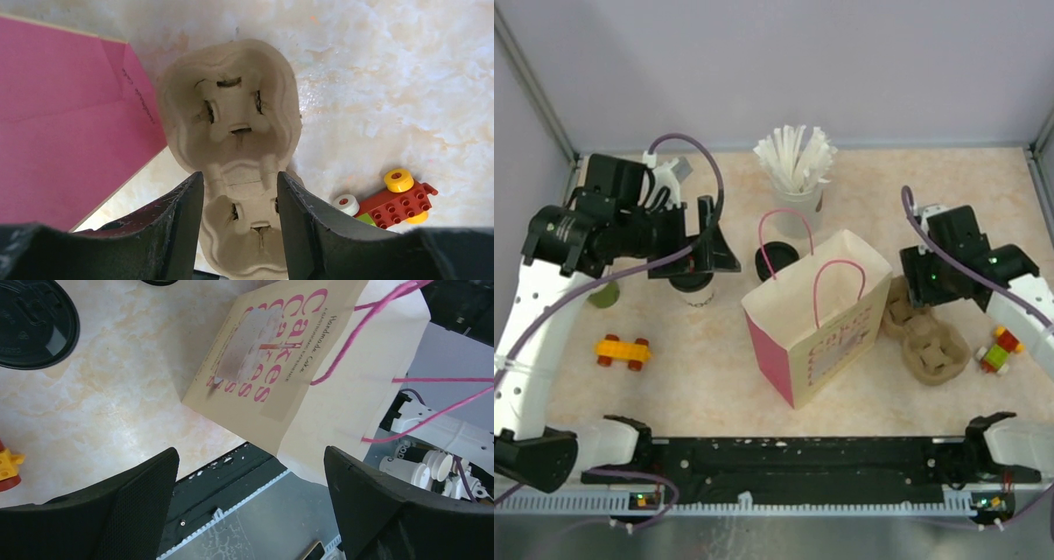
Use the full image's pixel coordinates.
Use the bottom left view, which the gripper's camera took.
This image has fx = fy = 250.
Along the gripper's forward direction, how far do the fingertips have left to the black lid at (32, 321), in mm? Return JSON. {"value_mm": 120}
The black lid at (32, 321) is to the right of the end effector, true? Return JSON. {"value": false}
